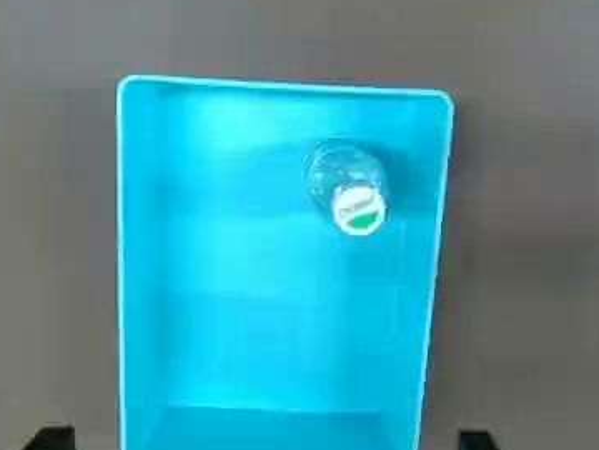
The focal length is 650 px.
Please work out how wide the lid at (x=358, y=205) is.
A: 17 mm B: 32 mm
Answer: B: 32 mm
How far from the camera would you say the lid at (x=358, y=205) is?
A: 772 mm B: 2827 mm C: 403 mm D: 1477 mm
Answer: C: 403 mm
